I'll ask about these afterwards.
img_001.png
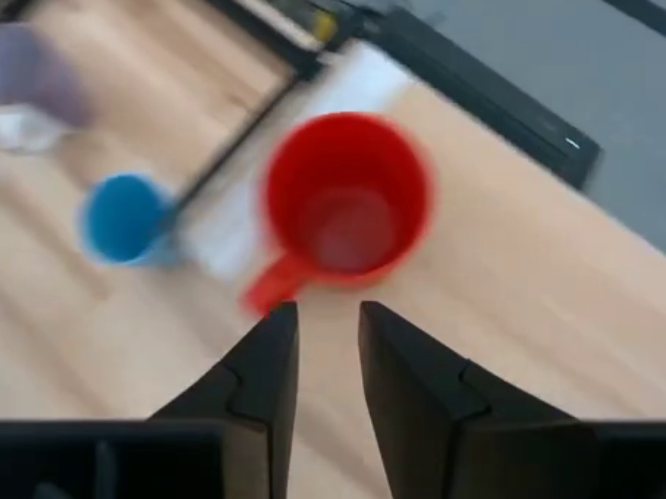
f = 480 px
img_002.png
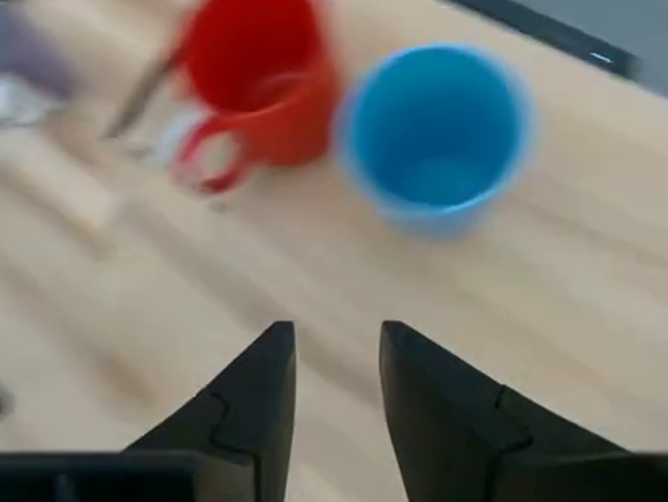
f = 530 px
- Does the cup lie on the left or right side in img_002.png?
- right
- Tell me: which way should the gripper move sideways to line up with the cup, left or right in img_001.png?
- left
